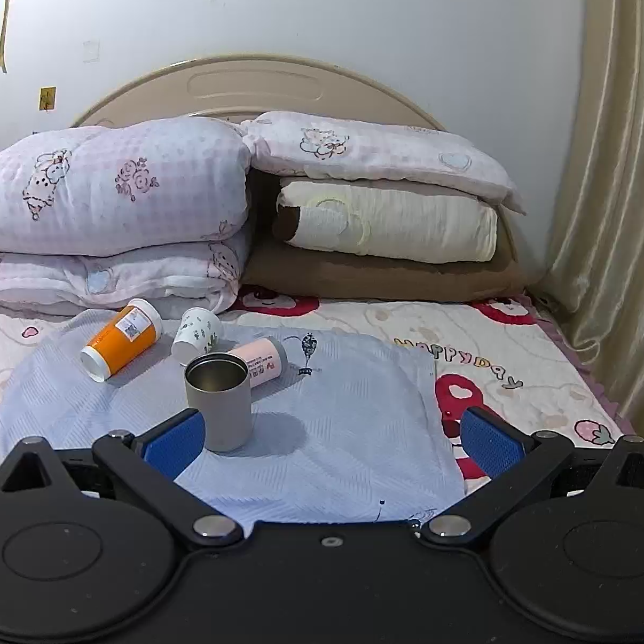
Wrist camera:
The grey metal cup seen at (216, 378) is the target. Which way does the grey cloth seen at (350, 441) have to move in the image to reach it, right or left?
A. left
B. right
A. left
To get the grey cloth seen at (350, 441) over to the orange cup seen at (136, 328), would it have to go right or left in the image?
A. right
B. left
B. left
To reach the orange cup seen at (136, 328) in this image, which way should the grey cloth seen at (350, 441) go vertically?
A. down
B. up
B. up
